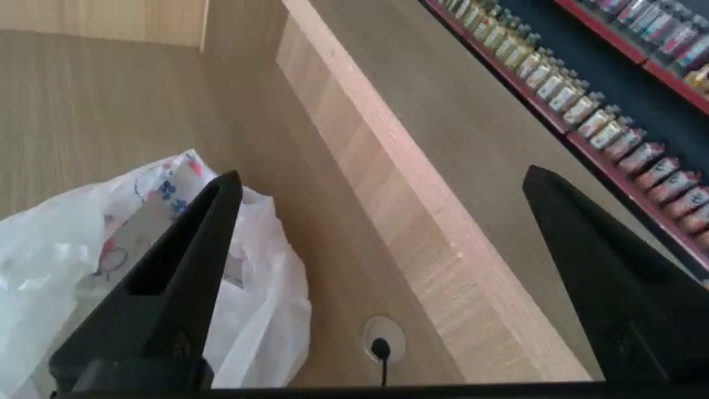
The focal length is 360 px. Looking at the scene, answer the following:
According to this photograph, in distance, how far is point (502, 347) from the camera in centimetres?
34.8

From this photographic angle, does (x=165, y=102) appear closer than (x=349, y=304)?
No

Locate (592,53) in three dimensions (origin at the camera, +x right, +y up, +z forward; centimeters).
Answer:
(134.3, 81.0, 200.4)

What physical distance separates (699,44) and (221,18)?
1962 millimetres

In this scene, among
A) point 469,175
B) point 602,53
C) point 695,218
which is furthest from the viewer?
point 602,53

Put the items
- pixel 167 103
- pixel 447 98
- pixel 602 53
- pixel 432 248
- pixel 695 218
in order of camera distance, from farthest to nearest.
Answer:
pixel 602 53 → pixel 695 218 → pixel 167 103 → pixel 432 248 → pixel 447 98

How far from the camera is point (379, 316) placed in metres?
0.424

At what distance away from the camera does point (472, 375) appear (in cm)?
38.7

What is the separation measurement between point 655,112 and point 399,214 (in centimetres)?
208.1

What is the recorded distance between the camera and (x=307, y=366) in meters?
0.364

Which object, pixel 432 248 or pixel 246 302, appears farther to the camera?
pixel 432 248

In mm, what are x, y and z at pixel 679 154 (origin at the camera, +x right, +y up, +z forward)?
(1626, 218, 1777)

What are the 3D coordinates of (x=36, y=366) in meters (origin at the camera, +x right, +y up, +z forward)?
(-0.240, -0.128, 0.274)

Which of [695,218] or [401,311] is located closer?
[401,311]

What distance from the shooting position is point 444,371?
1.341 ft

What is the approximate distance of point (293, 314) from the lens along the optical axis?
0.347m

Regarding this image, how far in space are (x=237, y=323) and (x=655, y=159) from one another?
221.1 centimetres

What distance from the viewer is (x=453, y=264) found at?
389 mm

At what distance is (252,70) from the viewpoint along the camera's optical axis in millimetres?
636

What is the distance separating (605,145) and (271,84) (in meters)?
1.962

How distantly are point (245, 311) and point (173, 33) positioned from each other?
52.3cm

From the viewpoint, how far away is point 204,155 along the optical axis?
492mm

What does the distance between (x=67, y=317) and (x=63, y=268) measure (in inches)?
1.64
